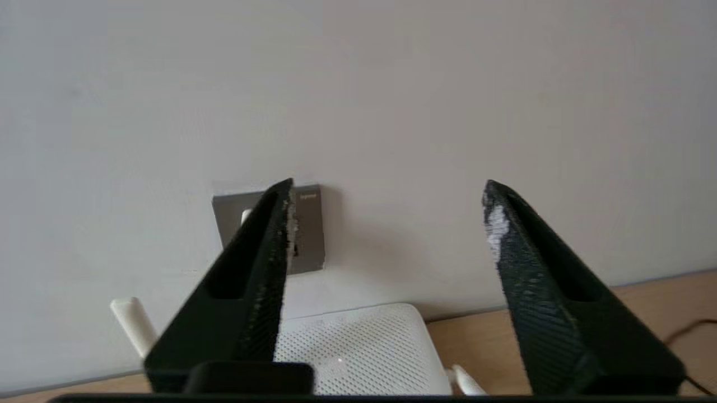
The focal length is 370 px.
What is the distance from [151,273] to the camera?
31.9 centimetres

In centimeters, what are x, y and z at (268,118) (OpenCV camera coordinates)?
(-6.9, -6.8, 27.8)

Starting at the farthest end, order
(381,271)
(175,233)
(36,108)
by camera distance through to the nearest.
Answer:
(381,271), (175,233), (36,108)

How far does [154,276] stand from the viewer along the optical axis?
0.321 m

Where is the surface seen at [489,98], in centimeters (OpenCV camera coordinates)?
(11.6, -9.7, 32.0)

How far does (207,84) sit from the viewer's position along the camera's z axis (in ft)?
0.837

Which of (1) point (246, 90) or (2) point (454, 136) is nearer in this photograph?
(1) point (246, 90)

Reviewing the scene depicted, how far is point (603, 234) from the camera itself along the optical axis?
0.455 metres

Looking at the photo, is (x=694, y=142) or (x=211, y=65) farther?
(x=694, y=142)

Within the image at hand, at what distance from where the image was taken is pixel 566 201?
409 millimetres

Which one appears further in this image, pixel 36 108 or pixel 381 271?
pixel 381 271

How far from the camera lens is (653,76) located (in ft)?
1.182

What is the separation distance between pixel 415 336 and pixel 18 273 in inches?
13.54

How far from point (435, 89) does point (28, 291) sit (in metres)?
0.373

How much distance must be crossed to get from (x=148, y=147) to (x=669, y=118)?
1.686 feet

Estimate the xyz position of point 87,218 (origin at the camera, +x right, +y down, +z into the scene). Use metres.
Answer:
(-0.210, 0.009, 0.278)

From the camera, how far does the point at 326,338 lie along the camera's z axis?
0.365 meters

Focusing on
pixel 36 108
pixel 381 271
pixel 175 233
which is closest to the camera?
pixel 36 108

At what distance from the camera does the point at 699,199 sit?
46.9cm

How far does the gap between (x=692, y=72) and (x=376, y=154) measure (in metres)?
0.348

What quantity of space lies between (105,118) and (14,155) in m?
0.064

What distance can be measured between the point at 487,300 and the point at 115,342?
16.23 inches

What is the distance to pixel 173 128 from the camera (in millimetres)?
263
